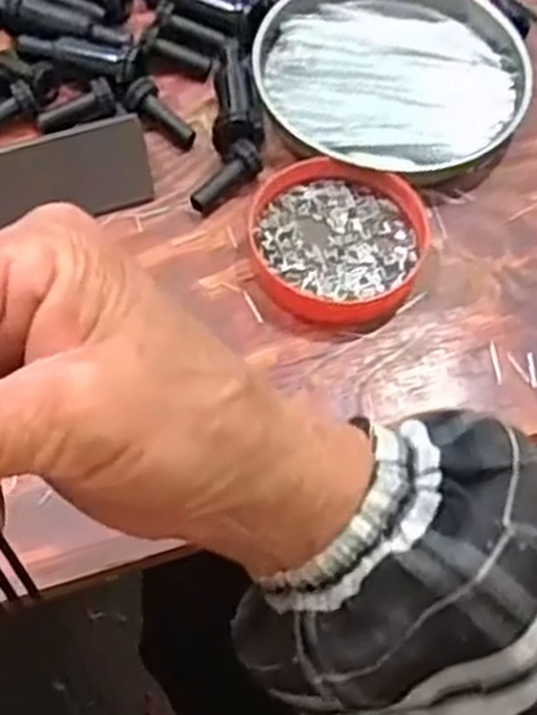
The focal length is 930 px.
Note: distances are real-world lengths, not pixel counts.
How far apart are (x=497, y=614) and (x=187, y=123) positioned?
31.6 centimetres

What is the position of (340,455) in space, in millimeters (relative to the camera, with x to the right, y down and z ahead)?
(19, 26, 251)

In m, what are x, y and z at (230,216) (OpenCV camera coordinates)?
(-0.019, -0.066, 0.455)

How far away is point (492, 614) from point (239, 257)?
0.24 metres

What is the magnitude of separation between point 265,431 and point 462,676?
93 mm

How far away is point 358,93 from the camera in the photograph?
1.621 ft

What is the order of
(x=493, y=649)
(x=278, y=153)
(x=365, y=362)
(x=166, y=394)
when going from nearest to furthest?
(x=166, y=394) < (x=493, y=649) < (x=365, y=362) < (x=278, y=153)

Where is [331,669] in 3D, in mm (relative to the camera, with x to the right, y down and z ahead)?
(18, 88, 257)

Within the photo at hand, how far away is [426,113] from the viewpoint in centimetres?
48.9

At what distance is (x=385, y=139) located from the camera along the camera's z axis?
48.1 centimetres

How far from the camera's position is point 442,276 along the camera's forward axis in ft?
1.47

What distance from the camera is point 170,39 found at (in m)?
0.51

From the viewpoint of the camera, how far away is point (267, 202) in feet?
1.48

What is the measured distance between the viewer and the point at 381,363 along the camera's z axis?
42.2cm

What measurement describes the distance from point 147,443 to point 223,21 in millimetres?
341

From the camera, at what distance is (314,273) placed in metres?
0.44

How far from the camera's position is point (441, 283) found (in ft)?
1.46

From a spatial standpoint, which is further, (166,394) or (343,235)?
(343,235)

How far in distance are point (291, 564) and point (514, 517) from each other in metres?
0.06

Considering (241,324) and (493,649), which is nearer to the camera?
(493,649)

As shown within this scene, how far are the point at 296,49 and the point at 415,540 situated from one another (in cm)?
32.9

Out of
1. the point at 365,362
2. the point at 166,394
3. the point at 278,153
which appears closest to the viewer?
the point at 166,394

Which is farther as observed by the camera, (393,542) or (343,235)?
(343,235)
